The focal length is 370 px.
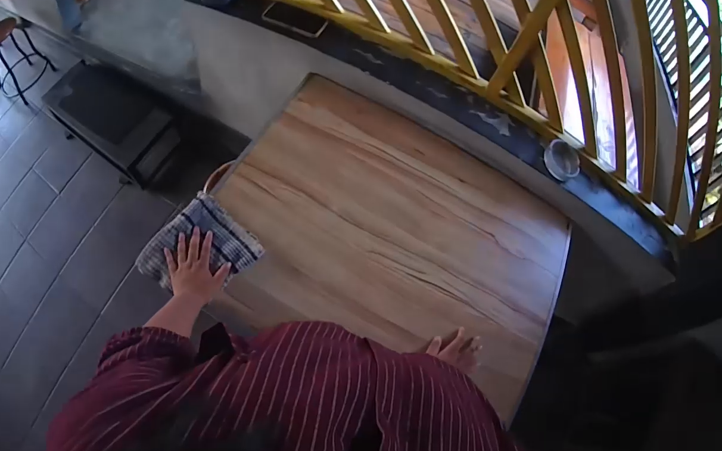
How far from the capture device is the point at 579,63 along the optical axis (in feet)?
2.203

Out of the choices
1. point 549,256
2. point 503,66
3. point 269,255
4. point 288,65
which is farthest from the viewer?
point 288,65

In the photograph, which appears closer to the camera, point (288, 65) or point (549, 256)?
point (549, 256)

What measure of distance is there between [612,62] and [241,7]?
971mm

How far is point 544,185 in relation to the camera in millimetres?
856

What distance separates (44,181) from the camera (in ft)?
4.561

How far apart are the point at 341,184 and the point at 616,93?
0.722 metres

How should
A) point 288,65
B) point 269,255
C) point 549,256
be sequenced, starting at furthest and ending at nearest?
point 288,65
point 549,256
point 269,255

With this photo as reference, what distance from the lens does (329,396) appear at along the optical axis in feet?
0.805

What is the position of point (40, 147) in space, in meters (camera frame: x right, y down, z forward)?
(-1.798, -0.407, 1.442)

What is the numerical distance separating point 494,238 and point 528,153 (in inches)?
9.05

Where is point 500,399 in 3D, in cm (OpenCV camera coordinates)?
(31.0, 37.2, 68.1)

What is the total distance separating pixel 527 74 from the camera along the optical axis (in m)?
1.183

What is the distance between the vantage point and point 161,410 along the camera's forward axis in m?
0.190

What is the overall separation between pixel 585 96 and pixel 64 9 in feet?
7.553

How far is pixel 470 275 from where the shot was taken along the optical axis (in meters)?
0.764

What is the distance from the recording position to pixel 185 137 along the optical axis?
1.559 meters

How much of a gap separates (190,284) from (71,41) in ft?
5.965

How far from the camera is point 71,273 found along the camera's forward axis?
1209 millimetres

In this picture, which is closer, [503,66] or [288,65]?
[503,66]

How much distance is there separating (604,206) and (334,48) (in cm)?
85.7

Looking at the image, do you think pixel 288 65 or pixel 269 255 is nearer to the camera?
pixel 269 255

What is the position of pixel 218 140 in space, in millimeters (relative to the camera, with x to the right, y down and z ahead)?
(-686, -411, 1642)
